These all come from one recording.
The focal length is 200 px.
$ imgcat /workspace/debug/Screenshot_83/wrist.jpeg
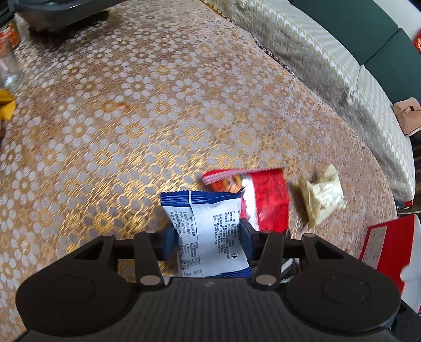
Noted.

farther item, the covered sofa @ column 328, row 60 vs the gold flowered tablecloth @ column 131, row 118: covered sofa
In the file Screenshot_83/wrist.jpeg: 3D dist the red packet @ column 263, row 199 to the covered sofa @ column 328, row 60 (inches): 30
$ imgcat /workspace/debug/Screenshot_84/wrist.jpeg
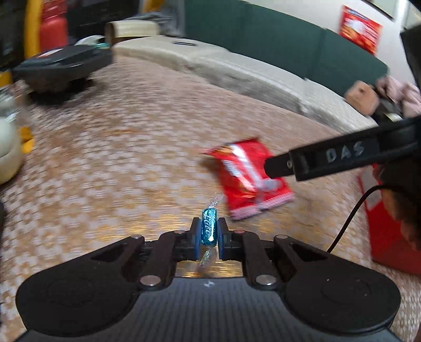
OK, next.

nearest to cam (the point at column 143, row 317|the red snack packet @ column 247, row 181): point at column 143, row 317
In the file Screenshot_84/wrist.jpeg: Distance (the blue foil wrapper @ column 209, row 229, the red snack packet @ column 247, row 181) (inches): 4
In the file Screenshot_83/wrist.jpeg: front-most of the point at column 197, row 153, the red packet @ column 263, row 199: red packet @ column 263, row 199
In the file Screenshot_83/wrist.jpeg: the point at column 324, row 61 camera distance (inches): 23
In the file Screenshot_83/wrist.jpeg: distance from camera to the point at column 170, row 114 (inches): 9
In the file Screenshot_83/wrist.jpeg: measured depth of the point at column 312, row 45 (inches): 23
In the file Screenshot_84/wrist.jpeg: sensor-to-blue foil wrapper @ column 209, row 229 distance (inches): 5
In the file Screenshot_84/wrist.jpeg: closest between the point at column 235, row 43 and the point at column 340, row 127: point at column 340, row 127
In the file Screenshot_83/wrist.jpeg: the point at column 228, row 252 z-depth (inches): 5
